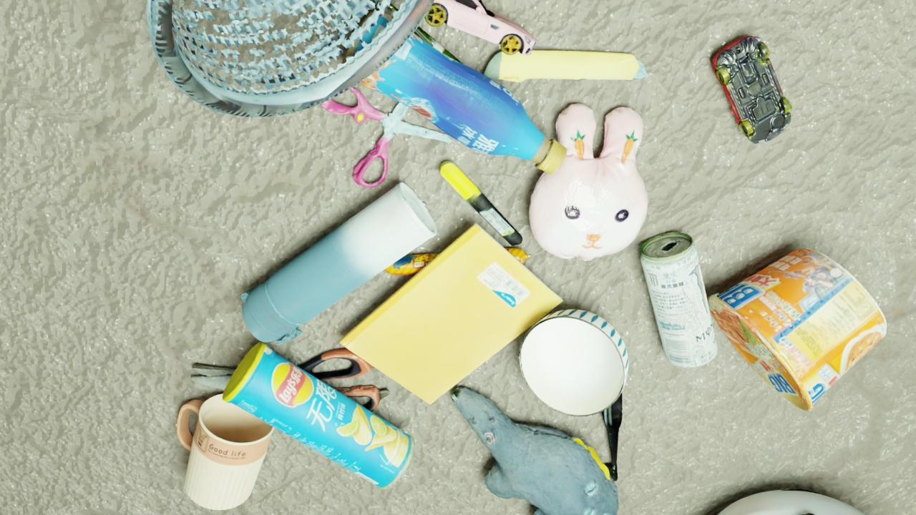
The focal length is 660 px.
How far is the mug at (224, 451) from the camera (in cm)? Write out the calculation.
Edges: (219, 393), (219, 509)
Actual size across the line of sight ~ 13.4 cm
Size in pixels = 509 - 393 = 116 px
Distance = focal length * actual size / size in pixels = 660 * 13.4 / 116 = 76.2 cm
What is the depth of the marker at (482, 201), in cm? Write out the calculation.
Edges: (442, 163), (518, 245)
Actual size across the line of sight ~ 11.7 cm
Size in pixels = sqrt((518 - 442)**2 + (245 - 163)**2) = 112 px
Distance = focal length * actual size / size in pixels = 660 * 11.7 / 112 = 68.9 cm
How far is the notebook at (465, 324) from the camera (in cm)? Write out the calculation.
Edges: (386, 376), (518, 261)
Actual size across the line of sight ~ 19.3 cm
Size in pixels = sqrt((518 - 386)**2 + (376 - 261)**2) = 175 px
Distance = focal length * actual size / size in pixels = 660 * 19.3 / 175 = 72.8 cm
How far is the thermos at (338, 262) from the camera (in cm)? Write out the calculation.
Edges: (248, 330), (425, 203)
Actual size across the line of sight ~ 22.4 cm
Size in pixels = sqrt((425 - 248)**2 + (330 - 203)**2) = 218 px
Distance = focal length * actual size / size in pixels = 660 * 22.4 / 218 = 67.8 cm
